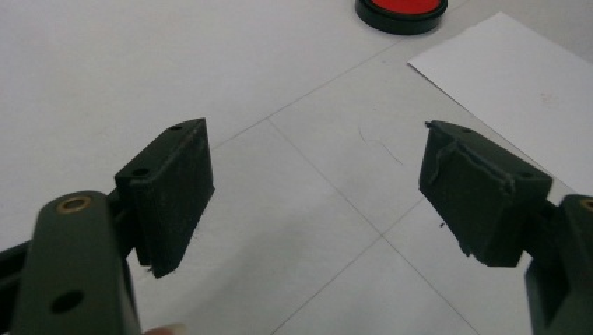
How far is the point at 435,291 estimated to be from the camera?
0.428ft

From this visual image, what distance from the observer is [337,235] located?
0.469 ft

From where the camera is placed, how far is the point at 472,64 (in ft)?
0.686

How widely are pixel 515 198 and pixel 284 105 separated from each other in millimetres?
137

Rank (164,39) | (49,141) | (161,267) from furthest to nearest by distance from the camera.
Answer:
(164,39) > (49,141) > (161,267)

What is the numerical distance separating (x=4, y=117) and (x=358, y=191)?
0.206 m

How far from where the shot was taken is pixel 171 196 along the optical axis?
8.0cm

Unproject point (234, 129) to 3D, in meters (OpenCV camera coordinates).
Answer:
(-0.036, -0.022, 0.175)

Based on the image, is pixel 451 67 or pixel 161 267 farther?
pixel 451 67

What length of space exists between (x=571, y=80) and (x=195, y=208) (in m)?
0.253

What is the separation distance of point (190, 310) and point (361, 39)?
203 mm

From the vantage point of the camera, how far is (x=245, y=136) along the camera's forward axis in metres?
0.172

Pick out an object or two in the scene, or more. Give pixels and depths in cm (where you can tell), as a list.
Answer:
- red disc (400, 7)
- paper (516, 84): 20.0 cm

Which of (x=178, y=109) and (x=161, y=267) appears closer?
(x=161, y=267)

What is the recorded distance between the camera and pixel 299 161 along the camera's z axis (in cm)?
16.5

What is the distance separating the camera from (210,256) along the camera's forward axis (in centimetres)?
13.6

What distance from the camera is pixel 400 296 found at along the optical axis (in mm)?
129

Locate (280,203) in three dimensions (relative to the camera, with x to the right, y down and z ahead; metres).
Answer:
(-0.008, 0.018, 0.151)
